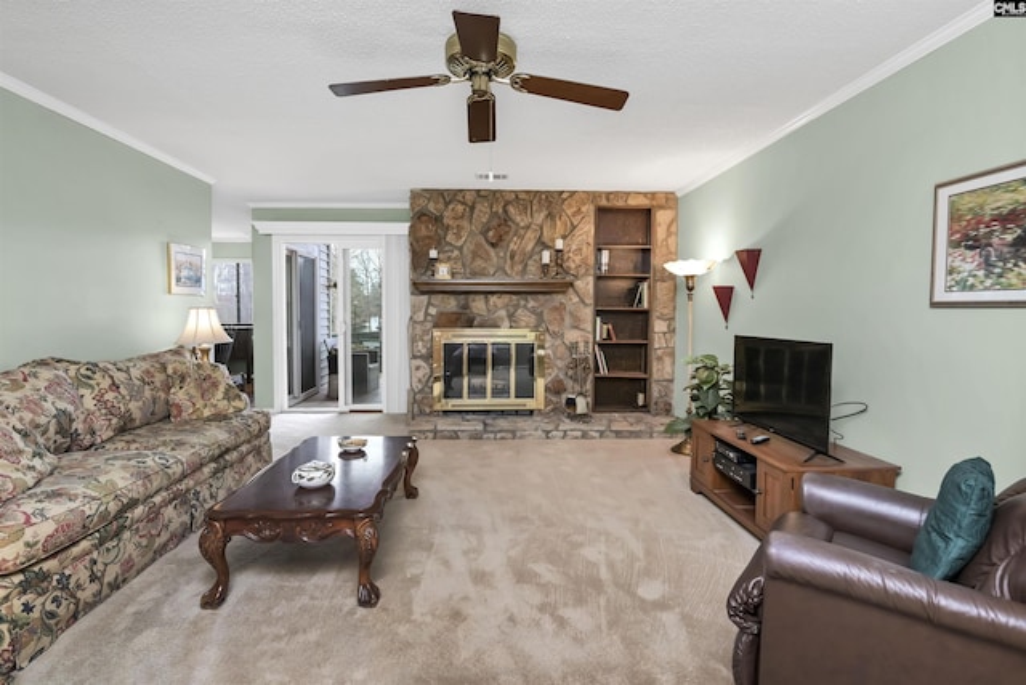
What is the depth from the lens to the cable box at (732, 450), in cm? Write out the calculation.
Opposite edges: (714, 445), (755, 463)
Physical span parallel to the image plane ~ 26.6 cm
Span in the image = sqrt((755 - 714)**2 + (463 - 445)**2) = 45 px
Focal length ~ 510 px
Distance = focal length * physical span / span in the image = 510 * 26.6 / 45 = 301.5 cm
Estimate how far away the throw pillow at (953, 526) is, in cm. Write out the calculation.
Opposite edges: (985, 460), (931, 578)
Physical span parallel to the image plane ~ 34.7 cm
Span in the image = sqrt((985 - 931)**2 + (578 - 460)**2) = 130 px
Distance = focal length * physical span / span in the image = 510 * 34.7 / 130 = 136.1 cm
